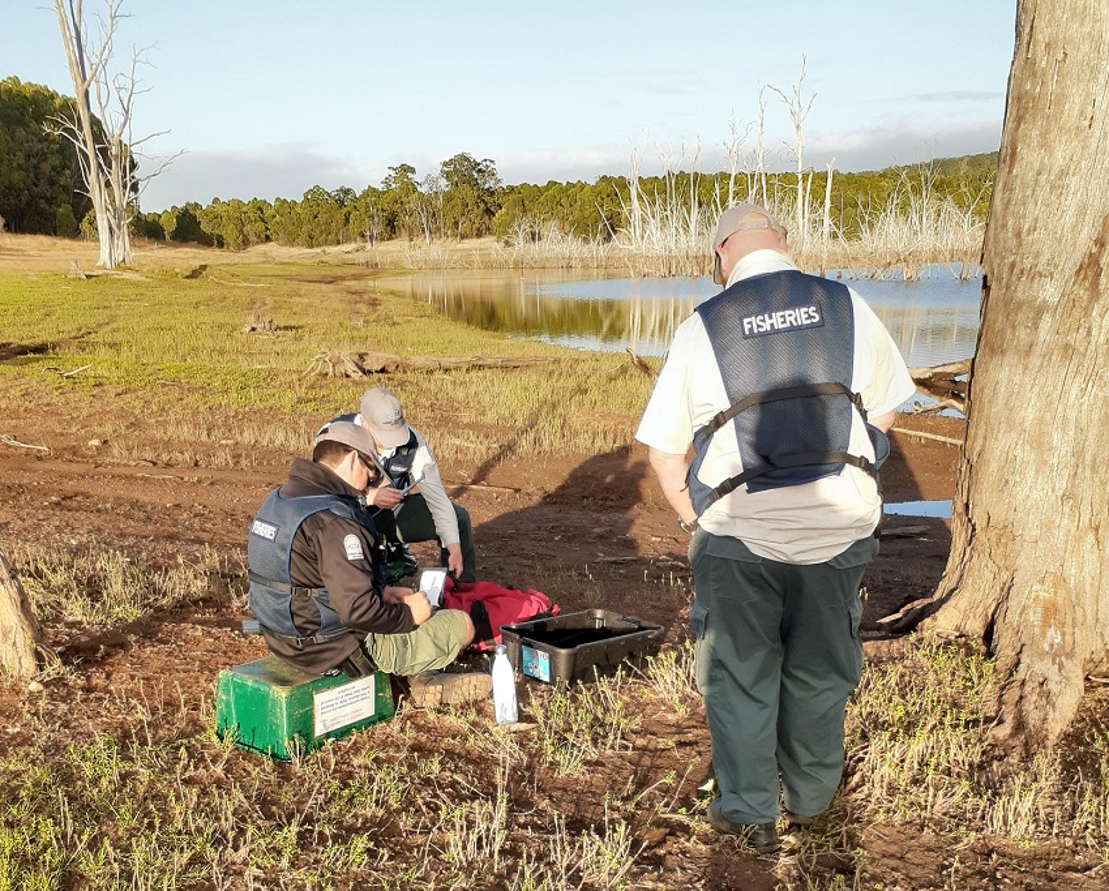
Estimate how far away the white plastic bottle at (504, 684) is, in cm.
420.3
